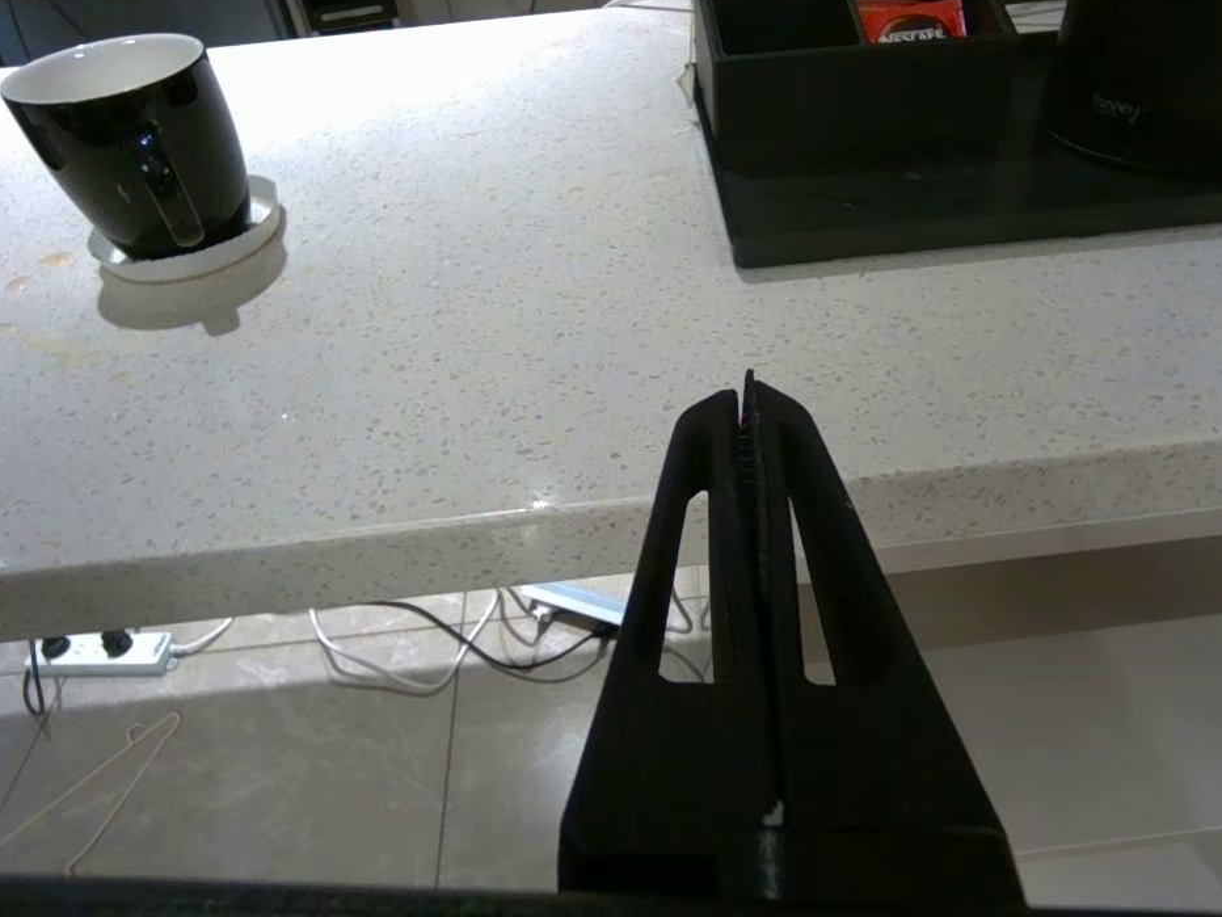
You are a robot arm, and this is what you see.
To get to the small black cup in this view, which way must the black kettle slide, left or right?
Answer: Left.
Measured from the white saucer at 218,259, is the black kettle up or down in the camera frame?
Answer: Up.
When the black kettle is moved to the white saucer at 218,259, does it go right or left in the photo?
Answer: Left.
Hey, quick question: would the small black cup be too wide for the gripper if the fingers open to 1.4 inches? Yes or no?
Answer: Yes.
